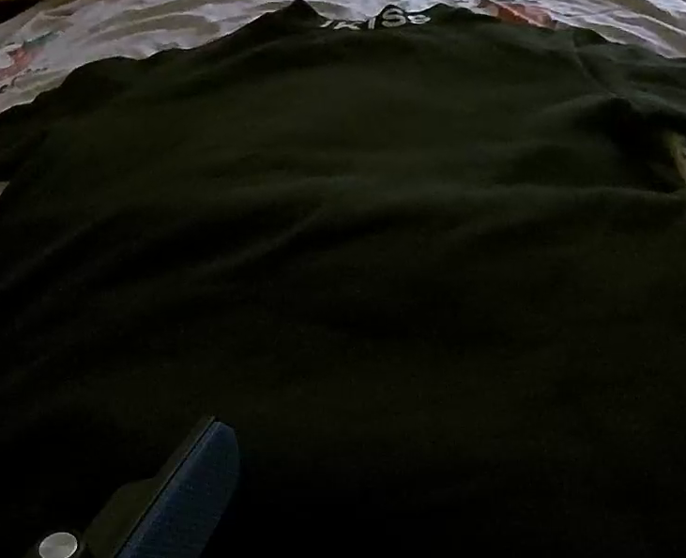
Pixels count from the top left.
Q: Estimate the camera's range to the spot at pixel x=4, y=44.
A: 63.6 centimeters.
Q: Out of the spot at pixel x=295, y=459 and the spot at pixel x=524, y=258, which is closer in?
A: The spot at pixel x=295, y=459.
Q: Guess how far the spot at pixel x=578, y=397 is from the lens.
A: 17.6 centimeters.
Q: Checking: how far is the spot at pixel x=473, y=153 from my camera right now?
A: 29.6 centimeters.
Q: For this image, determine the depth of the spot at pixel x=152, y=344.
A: 22.7 centimeters.
